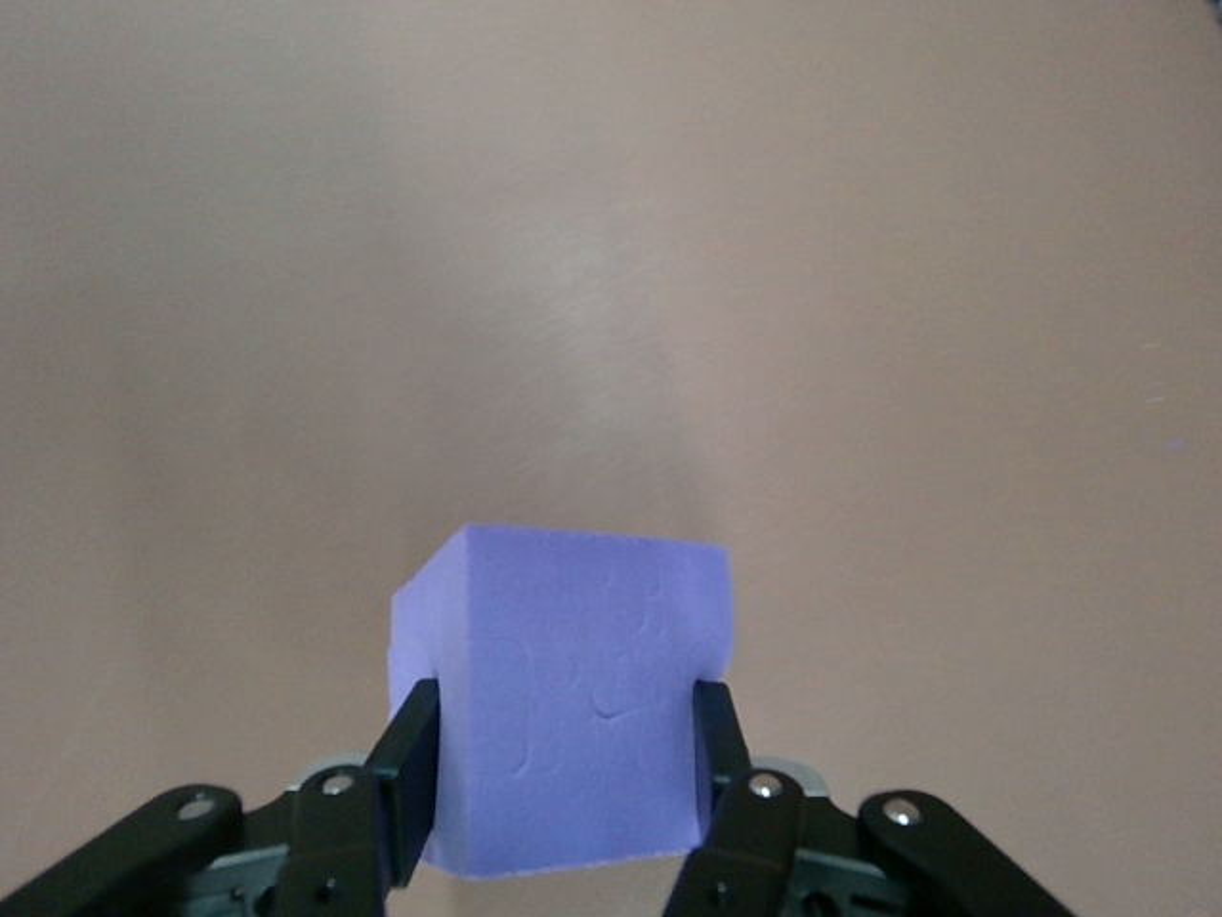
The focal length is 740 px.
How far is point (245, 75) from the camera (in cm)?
29.2
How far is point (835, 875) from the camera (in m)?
0.105
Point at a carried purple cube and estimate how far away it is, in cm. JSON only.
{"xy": [569, 703], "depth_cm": 13.6}
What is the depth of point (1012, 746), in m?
0.229
